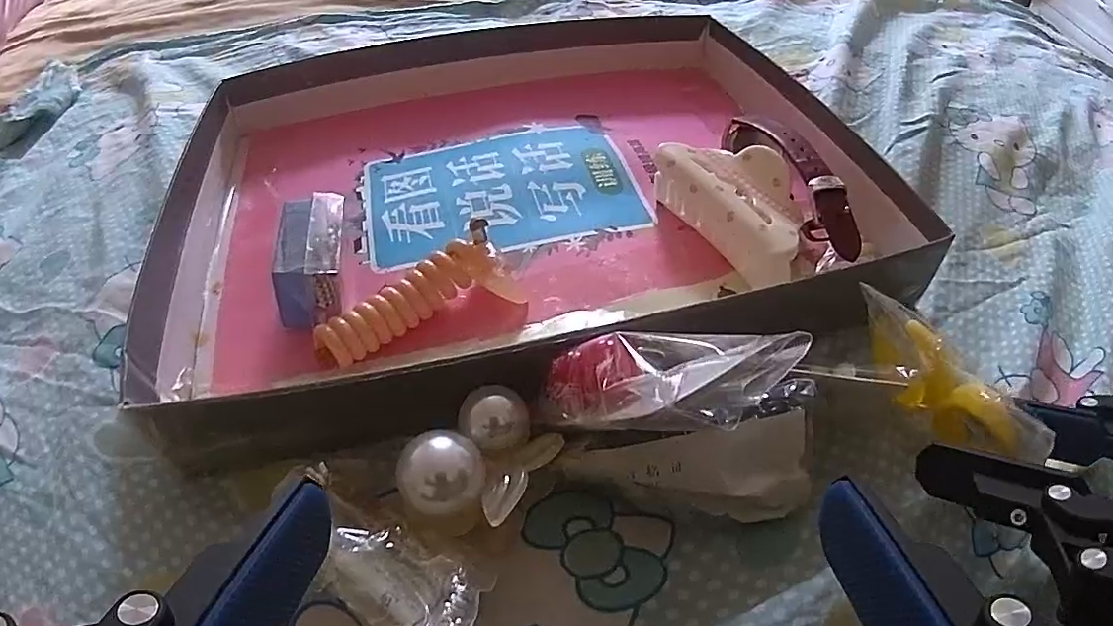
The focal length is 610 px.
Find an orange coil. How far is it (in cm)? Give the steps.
Pixel: (414, 305)
Opposite edges: (312, 334), (502, 266)
Size in the image = √((502 − 312)² + (334 − 266)²) = 202 px
True size ≈ 7.3 cm
Distance from the camera = focal length × true size / size in the image = 610 × 7.3 / 202 = 22.0 cm
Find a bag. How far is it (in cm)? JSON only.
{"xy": [949, 380], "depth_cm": 16.7}
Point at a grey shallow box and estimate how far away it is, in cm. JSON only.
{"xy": [176, 280], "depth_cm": 20.4}
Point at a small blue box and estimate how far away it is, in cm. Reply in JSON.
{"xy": [309, 261], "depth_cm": 19.5}
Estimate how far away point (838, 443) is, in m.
0.191
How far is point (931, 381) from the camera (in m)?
0.169
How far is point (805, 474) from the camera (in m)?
0.166
